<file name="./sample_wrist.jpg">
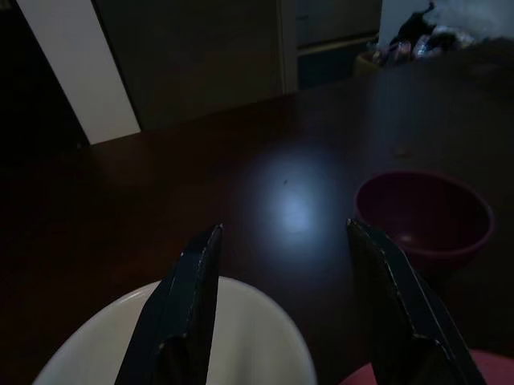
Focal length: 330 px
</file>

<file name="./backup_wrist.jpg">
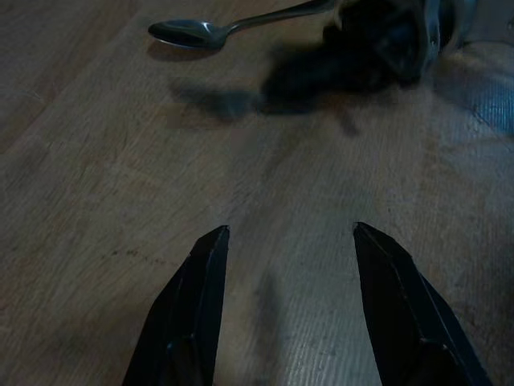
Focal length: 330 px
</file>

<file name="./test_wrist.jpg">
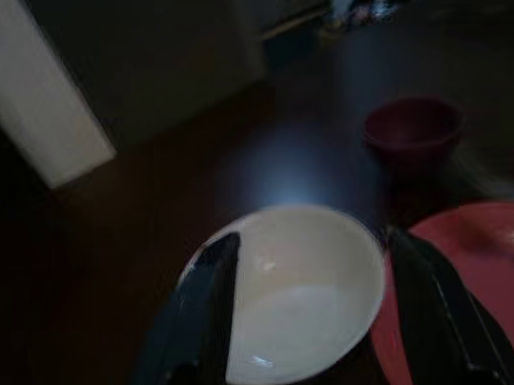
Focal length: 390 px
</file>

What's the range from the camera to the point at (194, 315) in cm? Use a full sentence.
The photo places the point at (194, 315) at a depth of 7.4 centimetres.
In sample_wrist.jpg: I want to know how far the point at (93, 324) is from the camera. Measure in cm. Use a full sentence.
The distance between the lens and the point at (93, 324) is 20.8 centimetres.
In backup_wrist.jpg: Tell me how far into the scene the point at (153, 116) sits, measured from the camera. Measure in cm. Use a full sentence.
From the look of it, the point at (153, 116) is 23.6 centimetres from the camera.
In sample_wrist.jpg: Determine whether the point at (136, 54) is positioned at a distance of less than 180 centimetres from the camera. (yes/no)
Yes.
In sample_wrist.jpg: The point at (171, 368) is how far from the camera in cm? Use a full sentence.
The camera sees the point at (171, 368) at a depth of 6.5 centimetres.
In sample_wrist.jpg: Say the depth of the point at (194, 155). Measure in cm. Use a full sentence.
The point at (194, 155) lies at roughly 46.1 centimetres from the camera.
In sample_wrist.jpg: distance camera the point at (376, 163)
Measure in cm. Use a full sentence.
The depth of the point at (376, 163) is 39.1 centimetres.
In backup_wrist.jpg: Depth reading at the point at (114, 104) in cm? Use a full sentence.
The depth of the point at (114, 104) is 23.8 centimetres.
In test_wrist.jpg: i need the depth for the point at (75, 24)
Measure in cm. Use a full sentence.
Measured from the camera, the point at (75, 24) is 83.4 centimetres away.
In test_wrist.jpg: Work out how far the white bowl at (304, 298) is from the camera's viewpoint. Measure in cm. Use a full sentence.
The camera depth at the white bowl at (304, 298) is 29.6 centimetres.
